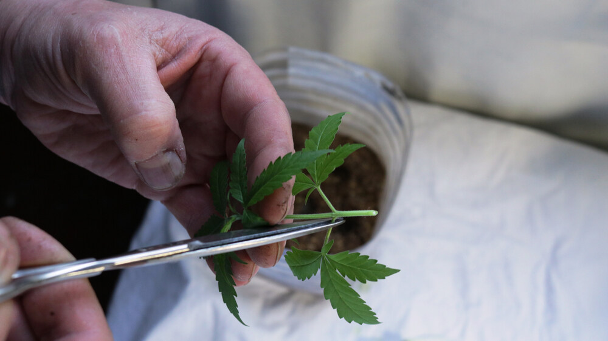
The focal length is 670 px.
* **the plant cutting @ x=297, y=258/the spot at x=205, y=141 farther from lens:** the spot at x=205, y=141
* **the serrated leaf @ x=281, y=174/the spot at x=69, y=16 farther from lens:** the spot at x=69, y=16
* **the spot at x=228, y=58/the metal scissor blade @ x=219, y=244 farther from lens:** the spot at x=228, y=58
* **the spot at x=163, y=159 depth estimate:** 26.0cm
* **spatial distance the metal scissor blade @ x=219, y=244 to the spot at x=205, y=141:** 8.5cm
